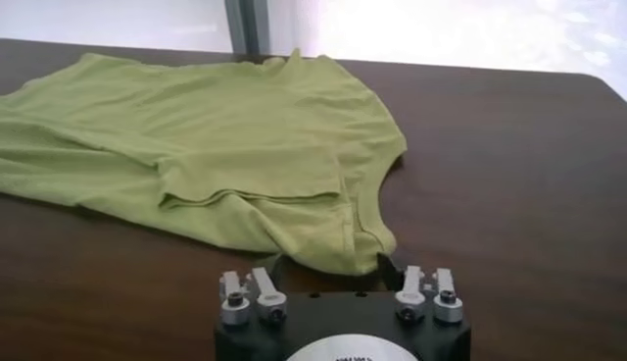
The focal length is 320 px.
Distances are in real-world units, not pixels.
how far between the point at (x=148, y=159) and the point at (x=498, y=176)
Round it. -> The distance of the point at (x=148, y=159) from the point at (x=498, y=176) is about 38 cm.
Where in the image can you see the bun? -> I can't tell, because I don't see any bun.
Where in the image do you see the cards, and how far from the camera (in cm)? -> I can't see the cards here.
